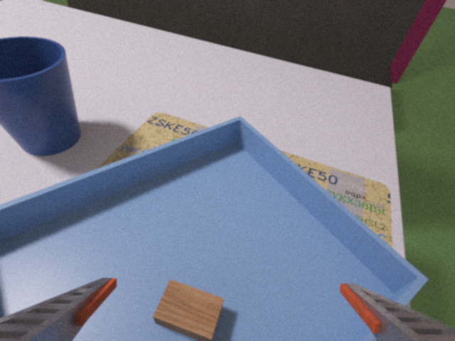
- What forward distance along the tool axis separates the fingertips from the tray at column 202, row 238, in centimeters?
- 9.5 cm
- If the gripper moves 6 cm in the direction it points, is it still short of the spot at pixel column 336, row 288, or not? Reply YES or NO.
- YES
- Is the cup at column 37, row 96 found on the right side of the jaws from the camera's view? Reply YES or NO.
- NO
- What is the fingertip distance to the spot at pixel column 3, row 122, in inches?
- 9.4 in
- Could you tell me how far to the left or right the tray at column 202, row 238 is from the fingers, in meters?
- Left by 0.022 m
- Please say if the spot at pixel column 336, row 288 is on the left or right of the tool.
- Right
